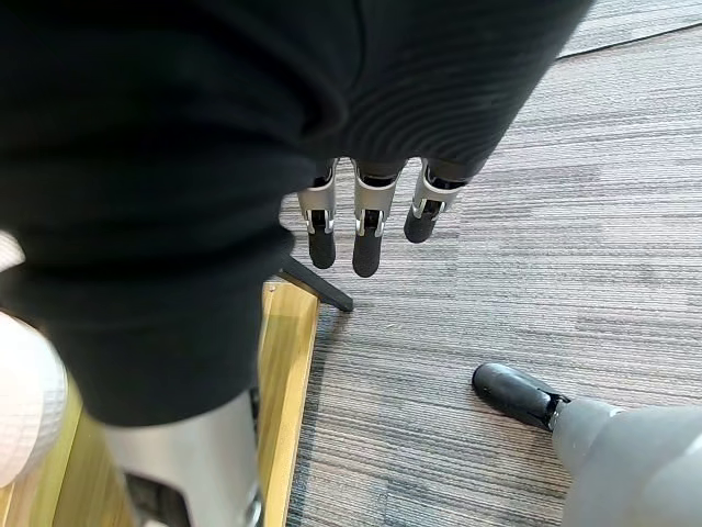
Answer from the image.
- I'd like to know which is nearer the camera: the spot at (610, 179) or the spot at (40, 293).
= spot at (40, 293)
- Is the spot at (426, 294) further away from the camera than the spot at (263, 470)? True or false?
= true
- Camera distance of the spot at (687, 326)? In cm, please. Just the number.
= 44.6
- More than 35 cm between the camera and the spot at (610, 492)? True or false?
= false
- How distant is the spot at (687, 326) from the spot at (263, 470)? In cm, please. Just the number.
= 62.6
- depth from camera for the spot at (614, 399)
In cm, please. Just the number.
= 45.3
